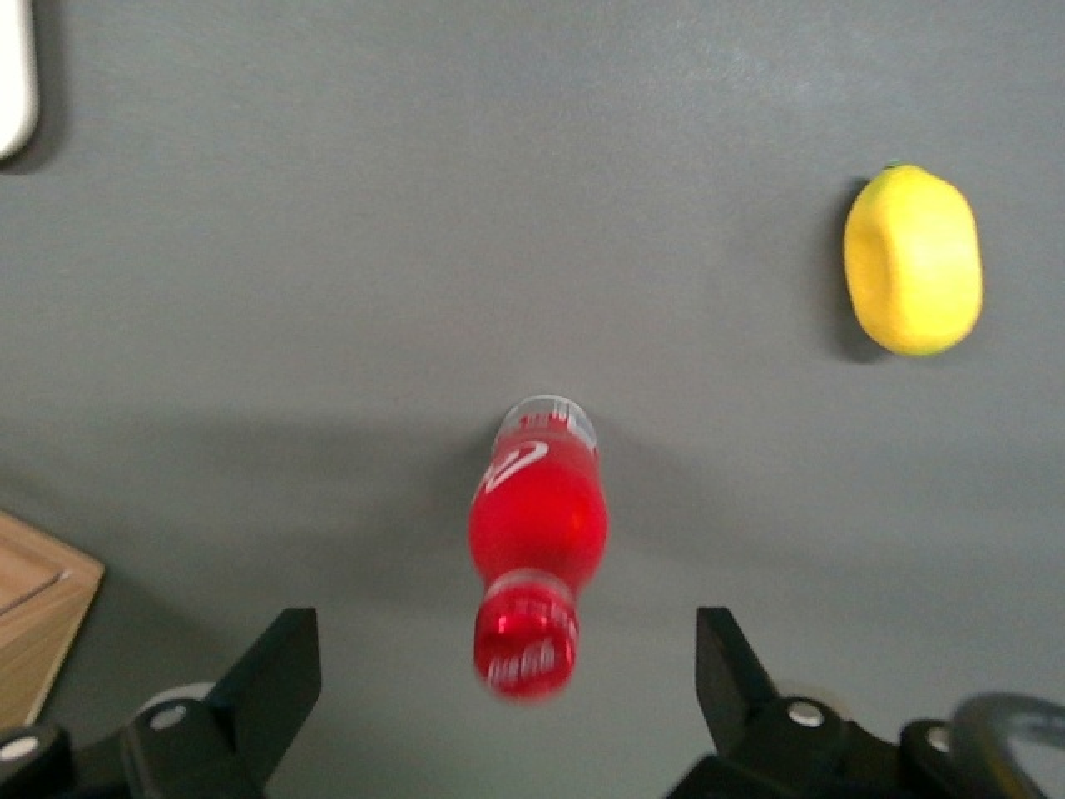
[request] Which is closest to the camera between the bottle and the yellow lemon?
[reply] The bottle is closer.
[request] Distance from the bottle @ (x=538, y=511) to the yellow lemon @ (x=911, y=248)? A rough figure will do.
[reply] Looks like 20cm.
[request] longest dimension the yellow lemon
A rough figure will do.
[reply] My estimate is 8cm.
